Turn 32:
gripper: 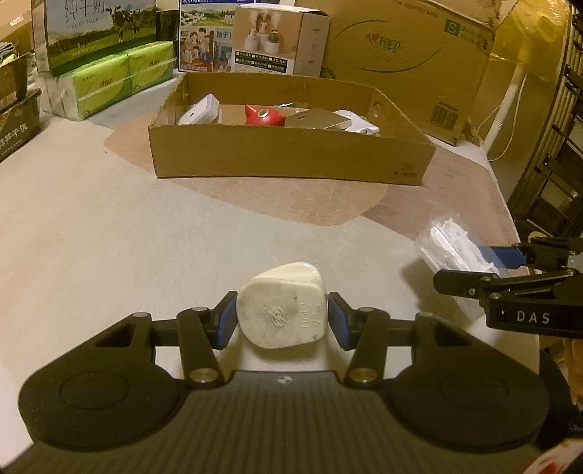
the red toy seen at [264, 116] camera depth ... 27 centimetres
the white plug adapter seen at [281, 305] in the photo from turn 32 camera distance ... 13 centimetres
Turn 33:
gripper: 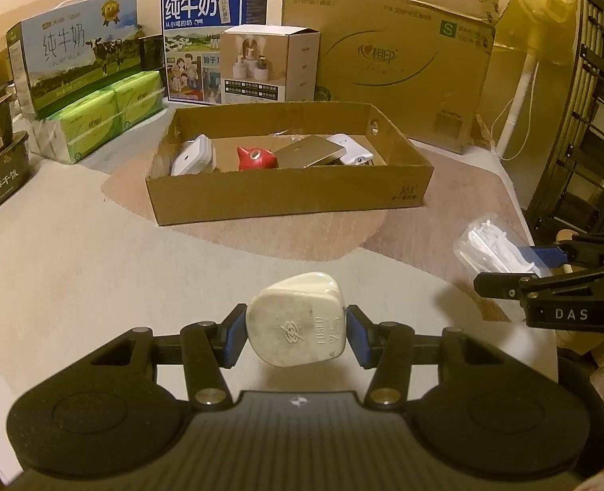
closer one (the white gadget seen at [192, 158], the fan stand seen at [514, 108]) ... the white gadget
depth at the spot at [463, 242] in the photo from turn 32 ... 18 centimetres
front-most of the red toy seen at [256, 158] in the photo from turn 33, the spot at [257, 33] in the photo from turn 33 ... the red toy seen at [256, 158] in the photo from turn 33
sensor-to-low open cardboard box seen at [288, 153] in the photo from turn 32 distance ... 28 centimetres
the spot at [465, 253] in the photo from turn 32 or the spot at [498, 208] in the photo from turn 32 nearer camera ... the spot at [465, 253] in the photo from turn 32
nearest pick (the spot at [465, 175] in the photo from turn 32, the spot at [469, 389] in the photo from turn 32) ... the spot at [469, 389] in the photo from turn 32
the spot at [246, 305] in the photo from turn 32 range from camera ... 14 centimetres
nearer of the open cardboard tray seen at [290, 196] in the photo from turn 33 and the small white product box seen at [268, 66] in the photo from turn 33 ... the open cardboard tray
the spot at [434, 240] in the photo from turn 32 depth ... 19 centimetres
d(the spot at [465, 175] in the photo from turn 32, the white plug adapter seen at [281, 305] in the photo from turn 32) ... 43 centimetres
